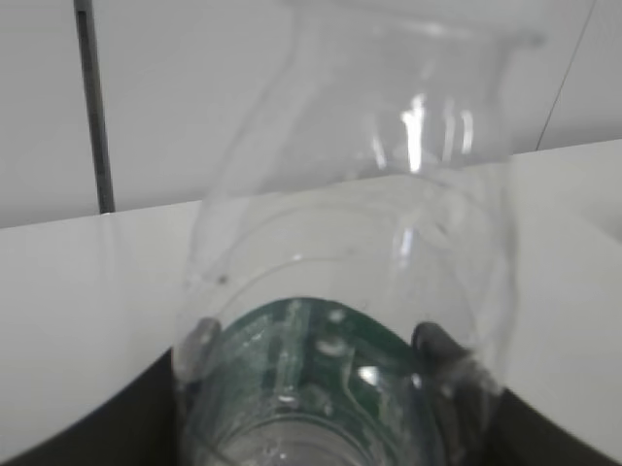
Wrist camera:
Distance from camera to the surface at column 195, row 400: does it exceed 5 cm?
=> yes
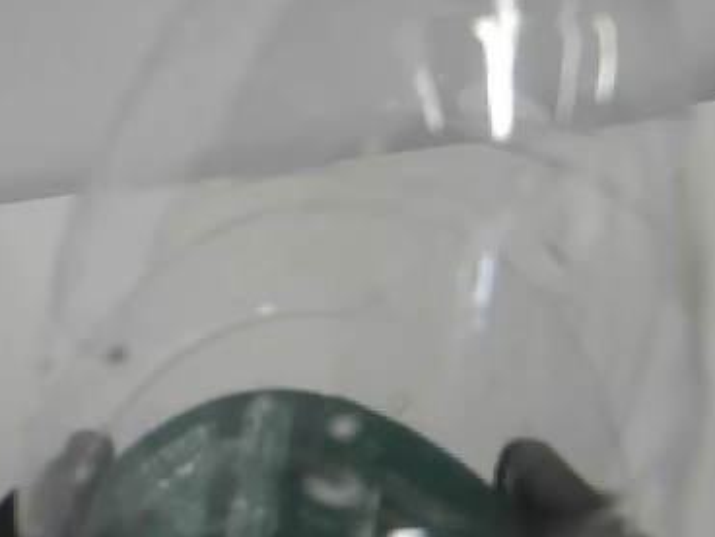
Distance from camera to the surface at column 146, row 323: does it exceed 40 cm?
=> no
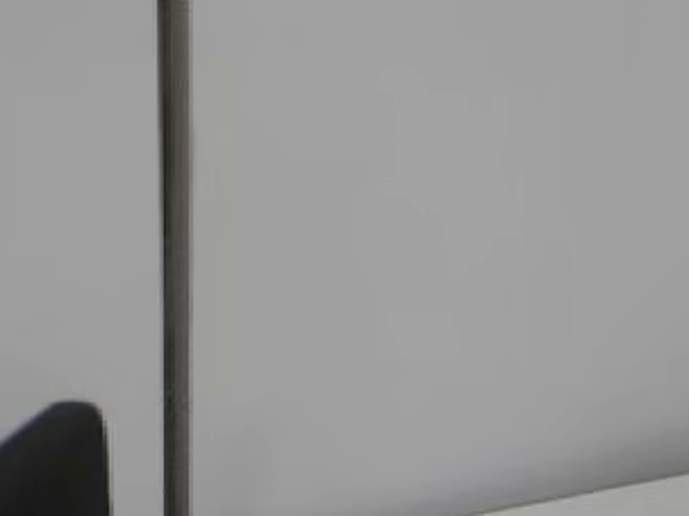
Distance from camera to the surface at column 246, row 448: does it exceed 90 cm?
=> no
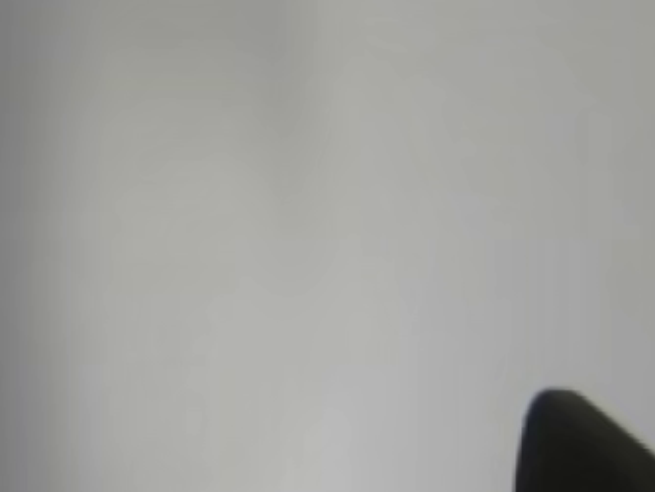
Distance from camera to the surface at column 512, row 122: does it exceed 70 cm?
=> no
